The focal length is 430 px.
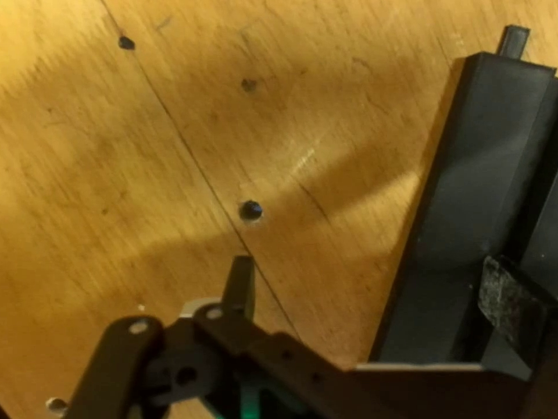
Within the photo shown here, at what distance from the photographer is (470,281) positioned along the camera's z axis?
6.33 inches

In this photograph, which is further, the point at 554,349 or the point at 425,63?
the point at 425,63

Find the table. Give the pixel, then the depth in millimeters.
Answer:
[147, 175], 172 millimeters

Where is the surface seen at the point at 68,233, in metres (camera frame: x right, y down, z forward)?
(-0.088, 0.010, 0.180)

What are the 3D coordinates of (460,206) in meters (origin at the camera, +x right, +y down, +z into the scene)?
(0.066, -0.001, 0.153)

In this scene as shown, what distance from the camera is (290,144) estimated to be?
0.539 ft

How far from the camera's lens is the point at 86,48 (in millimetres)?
161

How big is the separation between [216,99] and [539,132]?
4.65 inches

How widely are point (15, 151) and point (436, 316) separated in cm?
18.0

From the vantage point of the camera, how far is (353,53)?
155 millimetres

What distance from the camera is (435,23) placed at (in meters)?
0.150

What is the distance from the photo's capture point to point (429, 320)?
0.547 ft

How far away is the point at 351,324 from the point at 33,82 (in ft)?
0.523

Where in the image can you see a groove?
[544,169]

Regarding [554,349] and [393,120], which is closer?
[554,349]

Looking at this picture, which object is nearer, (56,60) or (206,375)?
(206,375)

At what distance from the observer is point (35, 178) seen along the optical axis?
175 millimetres

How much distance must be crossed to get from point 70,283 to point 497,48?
193mm

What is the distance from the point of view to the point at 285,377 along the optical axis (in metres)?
0.084
